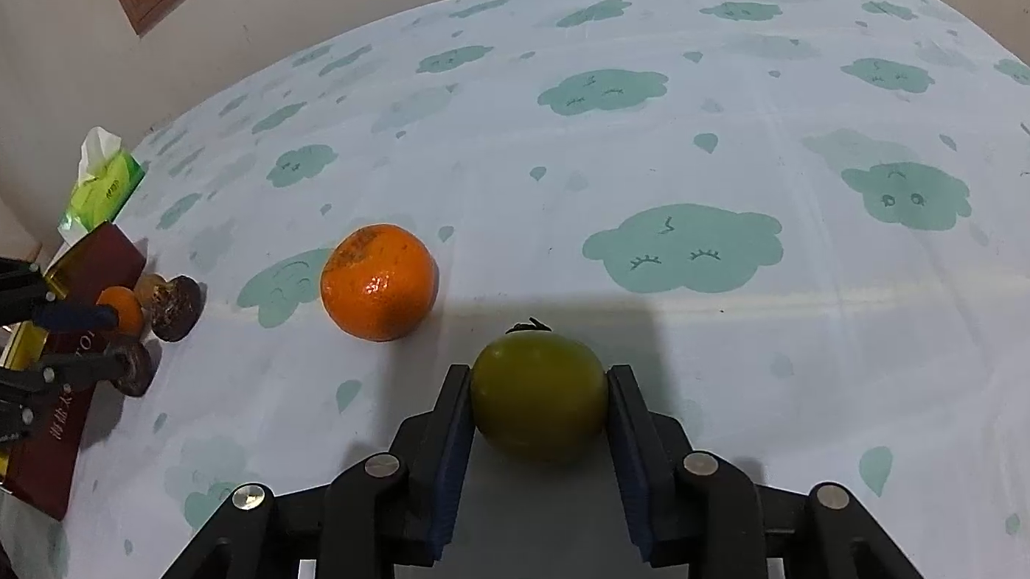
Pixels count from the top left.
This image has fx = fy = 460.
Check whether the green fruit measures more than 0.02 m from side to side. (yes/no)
Yes
